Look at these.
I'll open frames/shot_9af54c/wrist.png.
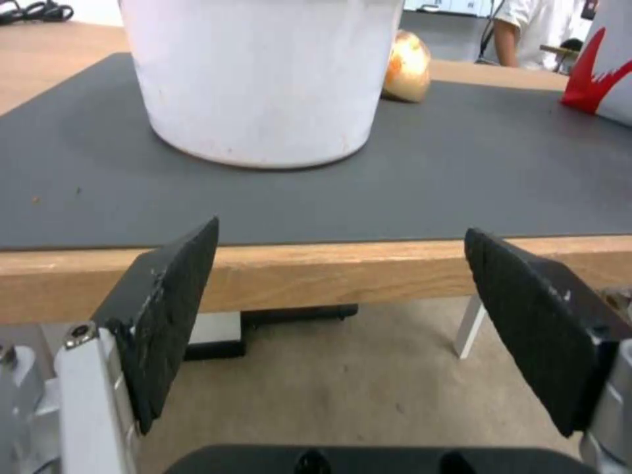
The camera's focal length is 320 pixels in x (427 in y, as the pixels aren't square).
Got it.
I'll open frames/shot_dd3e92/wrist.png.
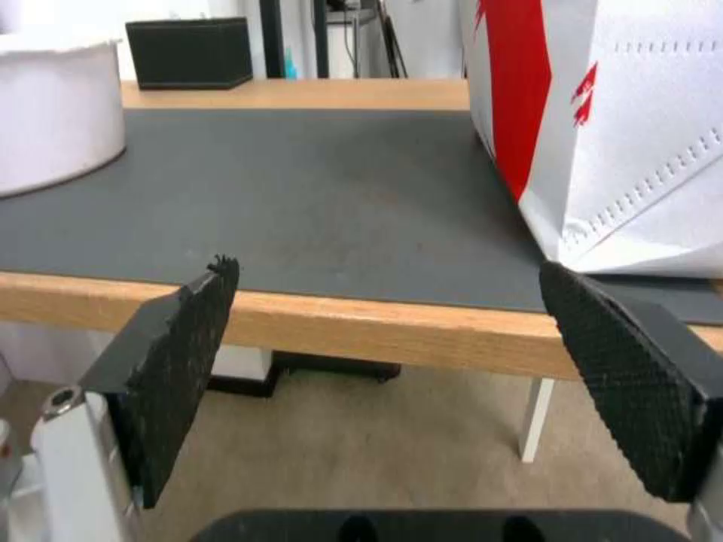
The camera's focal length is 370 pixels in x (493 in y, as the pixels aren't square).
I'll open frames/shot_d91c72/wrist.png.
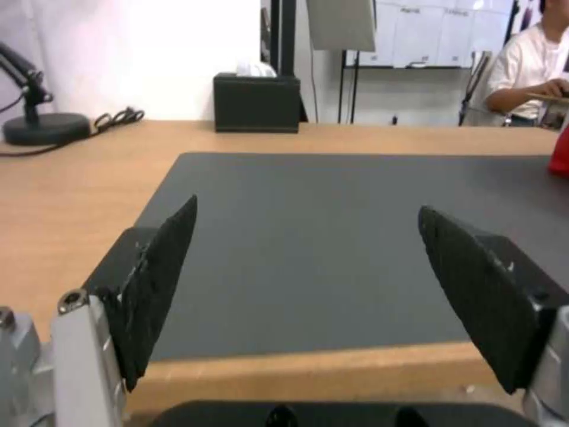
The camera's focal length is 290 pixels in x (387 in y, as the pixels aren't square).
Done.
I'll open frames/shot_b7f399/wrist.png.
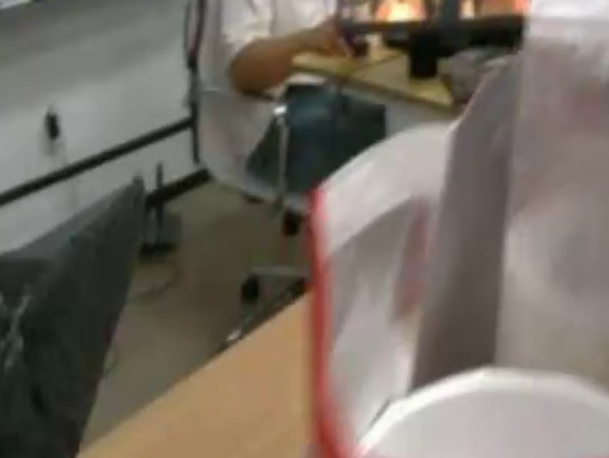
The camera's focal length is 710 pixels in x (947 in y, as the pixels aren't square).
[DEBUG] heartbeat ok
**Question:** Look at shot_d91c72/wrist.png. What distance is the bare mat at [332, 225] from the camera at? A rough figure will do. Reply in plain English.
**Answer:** From the lens, the bare mat at [332, 225] is about 0.35 metres away.

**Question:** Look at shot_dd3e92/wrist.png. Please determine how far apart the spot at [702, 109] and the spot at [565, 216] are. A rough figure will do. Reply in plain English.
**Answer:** In the real scene, the spot at [702, 109] and the spot at [565, 216] are separated by 0.07 metres, point to point.

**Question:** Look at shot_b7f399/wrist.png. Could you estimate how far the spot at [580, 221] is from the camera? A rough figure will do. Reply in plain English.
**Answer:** The estimated depth of the spot at [580, 221] from the camera is 0.46 metres.

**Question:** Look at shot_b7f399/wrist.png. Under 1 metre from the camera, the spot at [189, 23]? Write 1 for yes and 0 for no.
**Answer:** 0

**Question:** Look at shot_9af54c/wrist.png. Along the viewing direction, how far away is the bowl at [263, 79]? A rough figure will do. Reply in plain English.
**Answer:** Along the camera's viewing axis, the bowl at [263, 79] is 0.20 metres out.

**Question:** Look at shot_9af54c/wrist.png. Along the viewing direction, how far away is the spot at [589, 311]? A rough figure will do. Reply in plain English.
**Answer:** The spot at [589, 311] is at a depth of 0.08 metres.

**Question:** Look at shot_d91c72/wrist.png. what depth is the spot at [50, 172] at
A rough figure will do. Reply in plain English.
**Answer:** The spot at [50, 172] lies at roughly 0.45 metres from the camera.

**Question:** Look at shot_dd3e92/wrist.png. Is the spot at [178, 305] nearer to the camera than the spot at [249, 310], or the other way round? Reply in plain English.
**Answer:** Of the spot at [249, 310] and the spot at [178, 305], the camera is closer to the spot at [178, 305].

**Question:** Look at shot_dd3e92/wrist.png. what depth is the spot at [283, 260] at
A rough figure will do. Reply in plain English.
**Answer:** The range from the camera to the spot at [283, 260] is 0.25 metres.

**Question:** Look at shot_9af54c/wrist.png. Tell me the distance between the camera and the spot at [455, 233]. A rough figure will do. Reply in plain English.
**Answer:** The estimated depth of the spot at [455, 233] from the camera is 0.20 metres.

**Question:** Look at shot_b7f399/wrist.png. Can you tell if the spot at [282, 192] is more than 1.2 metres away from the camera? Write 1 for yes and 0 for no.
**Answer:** 1

